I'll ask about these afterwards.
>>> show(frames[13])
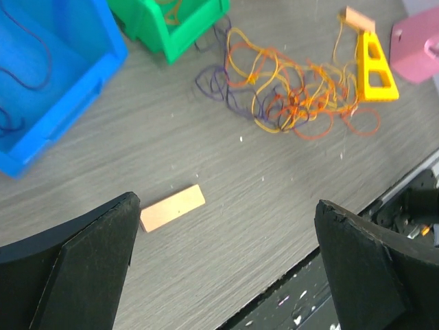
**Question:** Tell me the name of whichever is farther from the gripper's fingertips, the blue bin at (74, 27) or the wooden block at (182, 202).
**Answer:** The blue bin.

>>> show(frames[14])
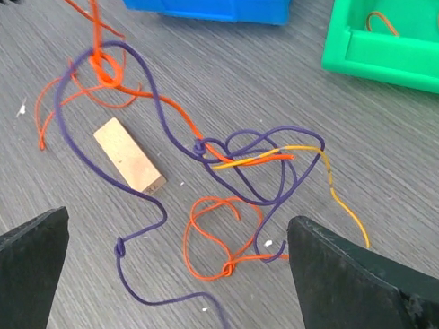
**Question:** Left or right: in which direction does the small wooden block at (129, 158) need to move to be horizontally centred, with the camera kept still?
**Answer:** Right.

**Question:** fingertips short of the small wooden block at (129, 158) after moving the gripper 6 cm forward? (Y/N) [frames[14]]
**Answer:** Y.

